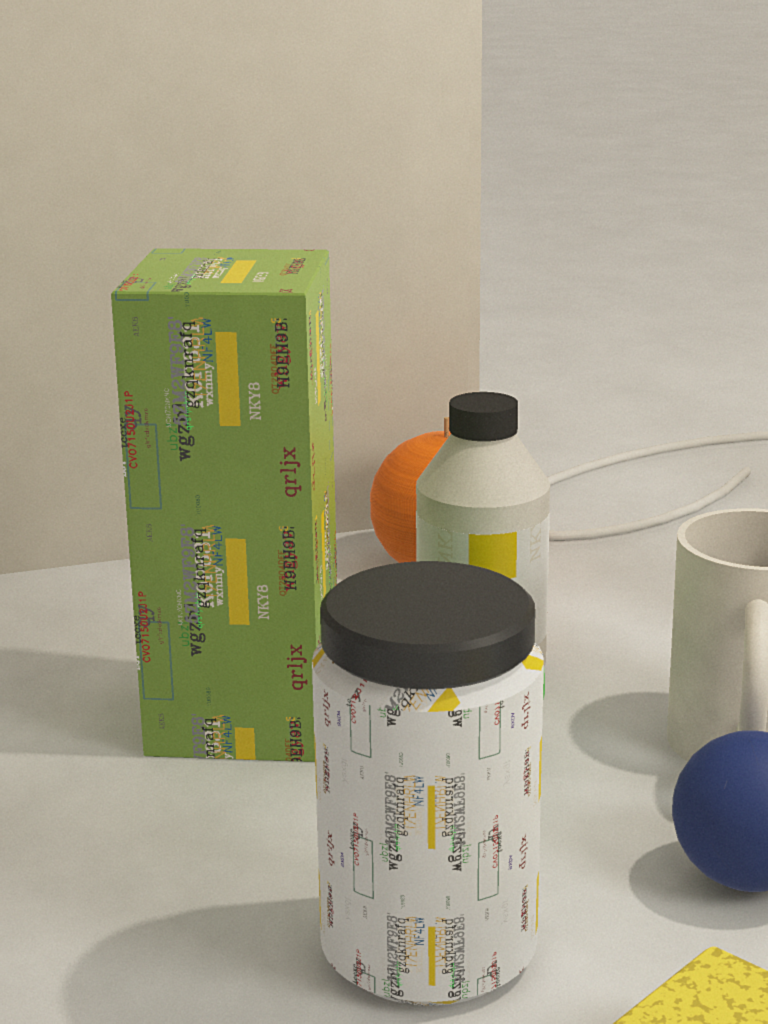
Straight-line distance, the mug at <719, 629> to the jar at <428, 780>?
=> About 19.6 cm, straight-line.
I'd like the distance from the camera to the box at <227, 494>.
=> It's 68.1 cm away.
Which sits closer to the camera, the jar at <428, 780> or the spot at <667, 390>, in this frame?
=> The jar at <428, 780> is closest.
Tell me if the spot at <355, 656> is beyond 80 cm from the camera.
=> No
